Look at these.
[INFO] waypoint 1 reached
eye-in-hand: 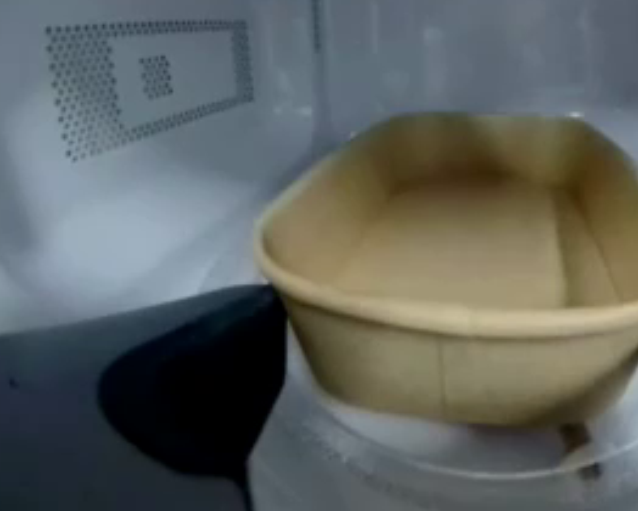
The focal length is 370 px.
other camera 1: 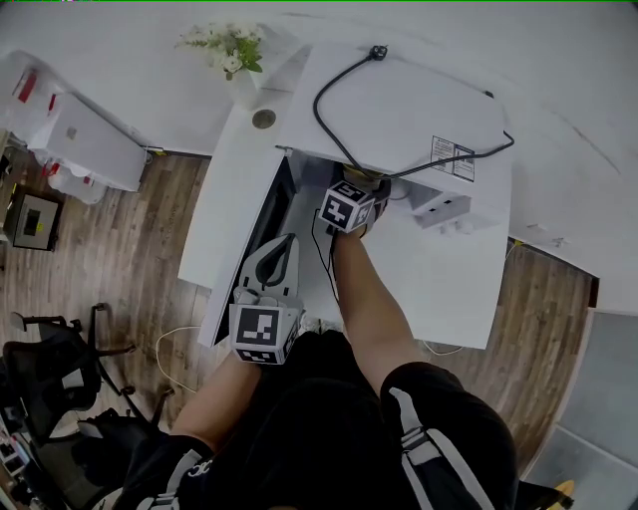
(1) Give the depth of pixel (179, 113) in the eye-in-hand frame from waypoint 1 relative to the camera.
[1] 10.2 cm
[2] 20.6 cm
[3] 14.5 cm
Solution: [2]
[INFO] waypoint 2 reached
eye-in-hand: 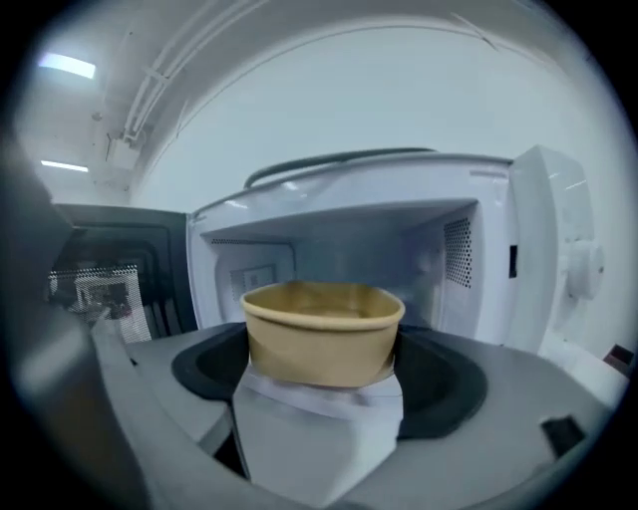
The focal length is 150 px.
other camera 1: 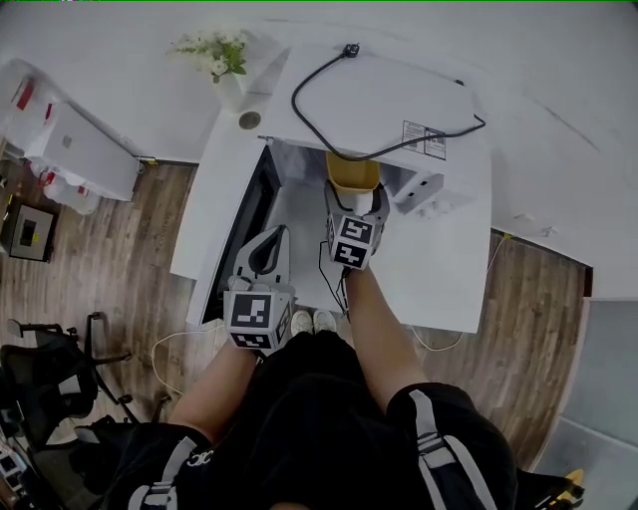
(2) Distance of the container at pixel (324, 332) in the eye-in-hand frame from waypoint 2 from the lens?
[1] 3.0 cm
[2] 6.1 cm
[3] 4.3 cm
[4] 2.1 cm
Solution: [2]
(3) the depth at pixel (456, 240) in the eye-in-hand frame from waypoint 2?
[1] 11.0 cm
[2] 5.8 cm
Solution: [1]
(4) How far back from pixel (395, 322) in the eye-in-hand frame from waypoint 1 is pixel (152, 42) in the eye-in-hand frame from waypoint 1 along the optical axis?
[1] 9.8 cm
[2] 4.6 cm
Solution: [1]
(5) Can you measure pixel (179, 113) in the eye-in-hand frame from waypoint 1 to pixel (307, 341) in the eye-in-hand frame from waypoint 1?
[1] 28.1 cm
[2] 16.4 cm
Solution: [2]
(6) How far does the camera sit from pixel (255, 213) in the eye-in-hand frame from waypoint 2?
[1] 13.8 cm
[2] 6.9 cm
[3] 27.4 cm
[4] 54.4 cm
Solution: [1]
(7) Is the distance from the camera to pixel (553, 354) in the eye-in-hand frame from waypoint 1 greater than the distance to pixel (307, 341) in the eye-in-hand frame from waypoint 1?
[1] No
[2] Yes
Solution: [1]
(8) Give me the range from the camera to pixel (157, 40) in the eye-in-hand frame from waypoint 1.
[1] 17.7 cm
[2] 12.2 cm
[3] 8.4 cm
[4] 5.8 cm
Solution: [1]
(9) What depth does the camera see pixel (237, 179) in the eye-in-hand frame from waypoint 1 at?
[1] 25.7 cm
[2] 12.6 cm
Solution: [1]
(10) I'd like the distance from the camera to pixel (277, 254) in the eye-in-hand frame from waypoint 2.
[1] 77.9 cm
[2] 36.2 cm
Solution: [2]
